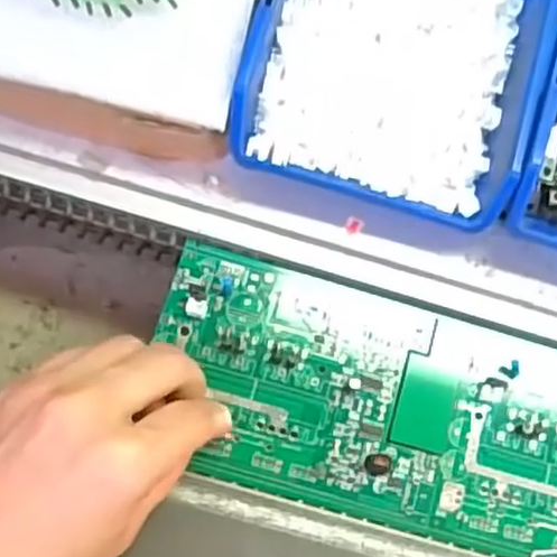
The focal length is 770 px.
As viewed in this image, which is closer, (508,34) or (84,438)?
(84,438)

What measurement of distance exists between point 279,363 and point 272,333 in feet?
0.045

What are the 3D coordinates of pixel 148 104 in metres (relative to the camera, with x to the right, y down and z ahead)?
(-0.050, -0.067, 0.311)

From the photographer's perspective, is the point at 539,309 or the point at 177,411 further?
the point at 539,309

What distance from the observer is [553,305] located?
33.7 centimetres

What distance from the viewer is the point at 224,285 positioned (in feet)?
1.128

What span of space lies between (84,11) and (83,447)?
0.553 feet

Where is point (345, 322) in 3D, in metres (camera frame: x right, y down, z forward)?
(0.030, 0.019, 0.341)

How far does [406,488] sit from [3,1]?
0.252 meters

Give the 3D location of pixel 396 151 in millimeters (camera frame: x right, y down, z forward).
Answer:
(51, -54, 332)

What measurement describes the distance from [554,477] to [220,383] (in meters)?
0.151

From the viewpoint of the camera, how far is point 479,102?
336 millimetres

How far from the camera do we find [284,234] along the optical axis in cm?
34.3

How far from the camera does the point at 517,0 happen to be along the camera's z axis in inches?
13.48

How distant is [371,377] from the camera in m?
0.335

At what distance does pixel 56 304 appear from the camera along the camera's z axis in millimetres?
439

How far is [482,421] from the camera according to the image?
33.2cm

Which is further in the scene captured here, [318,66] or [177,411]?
[318,66]

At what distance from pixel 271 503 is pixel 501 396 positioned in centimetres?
11.0

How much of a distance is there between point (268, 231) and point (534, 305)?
123 mm

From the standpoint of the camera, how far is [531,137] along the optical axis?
0.305 metres
